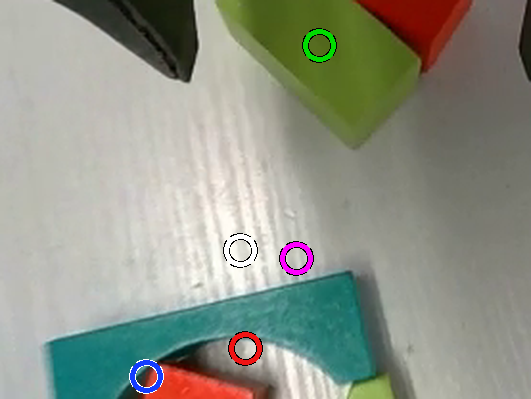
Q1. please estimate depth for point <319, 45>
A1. 7 inches

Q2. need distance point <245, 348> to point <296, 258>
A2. 1 inch

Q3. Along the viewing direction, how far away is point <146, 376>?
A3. 7 inches

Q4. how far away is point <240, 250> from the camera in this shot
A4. 8 inches

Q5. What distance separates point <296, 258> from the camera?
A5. 8 inches

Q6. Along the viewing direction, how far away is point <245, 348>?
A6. 8 inches

